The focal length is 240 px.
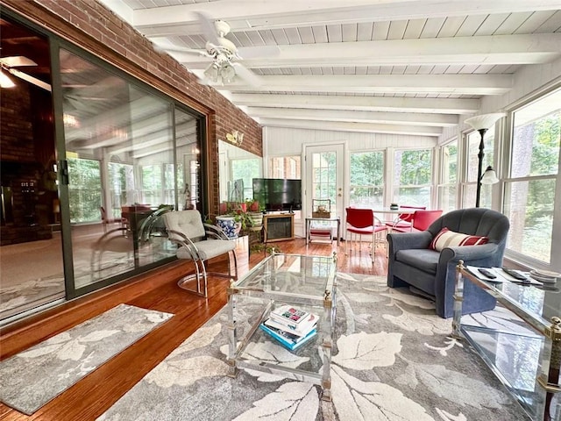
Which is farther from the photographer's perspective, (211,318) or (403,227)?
(403,227)

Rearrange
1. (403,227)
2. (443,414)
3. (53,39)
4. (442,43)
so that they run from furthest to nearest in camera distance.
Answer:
(403,227)
(442,43)
(53,39)
(443,414)

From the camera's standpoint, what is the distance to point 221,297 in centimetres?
234

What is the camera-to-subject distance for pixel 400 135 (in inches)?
182

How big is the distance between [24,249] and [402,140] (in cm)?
646

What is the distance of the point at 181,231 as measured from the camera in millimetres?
2727

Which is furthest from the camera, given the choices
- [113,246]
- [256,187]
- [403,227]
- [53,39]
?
[256,187]

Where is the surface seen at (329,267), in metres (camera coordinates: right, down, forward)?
(0.43, 0.50, 2.14)

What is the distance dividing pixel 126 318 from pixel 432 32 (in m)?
3.54

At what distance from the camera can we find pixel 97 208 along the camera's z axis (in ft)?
7.79

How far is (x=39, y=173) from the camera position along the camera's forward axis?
146 inches

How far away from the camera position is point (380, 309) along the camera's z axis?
6.88ft

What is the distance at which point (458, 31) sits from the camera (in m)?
2.06

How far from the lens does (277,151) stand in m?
5.50

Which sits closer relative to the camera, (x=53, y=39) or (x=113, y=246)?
(x=53, y=39)

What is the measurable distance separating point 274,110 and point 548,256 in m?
4.19

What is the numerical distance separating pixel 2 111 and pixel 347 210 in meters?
4.95

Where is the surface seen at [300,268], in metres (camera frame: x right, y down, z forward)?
(0.18, 0.53, 2.20)

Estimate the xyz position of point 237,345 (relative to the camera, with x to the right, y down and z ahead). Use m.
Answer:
(-0.27, 0.85, 1.52)

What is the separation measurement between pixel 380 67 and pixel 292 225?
10.7 feet

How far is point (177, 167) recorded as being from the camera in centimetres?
316

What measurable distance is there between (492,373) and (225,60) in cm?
276

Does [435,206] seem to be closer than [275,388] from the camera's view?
No
